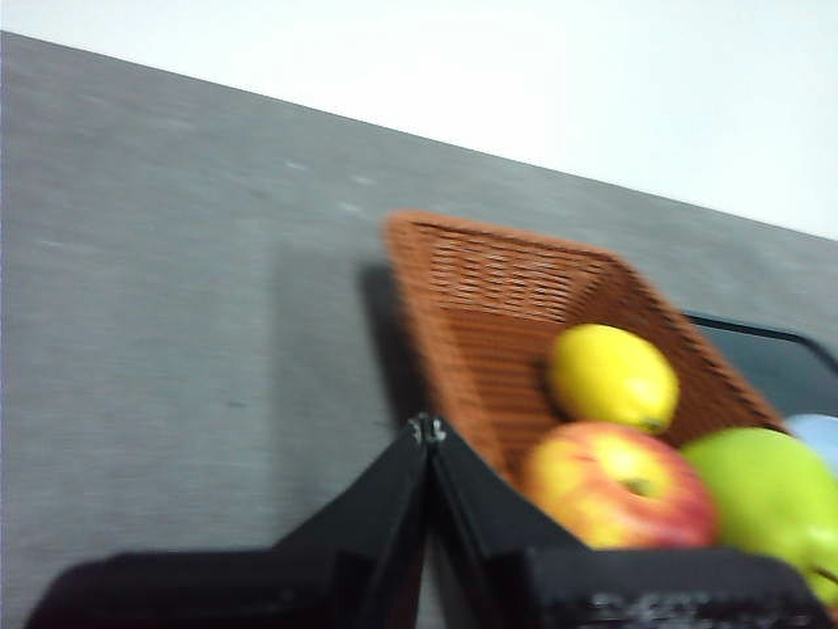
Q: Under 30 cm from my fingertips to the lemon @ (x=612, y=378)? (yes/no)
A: Yes
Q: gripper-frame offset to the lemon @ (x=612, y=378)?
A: Right 9.5 cm, down 6.7 cm and forward 16.4 cm
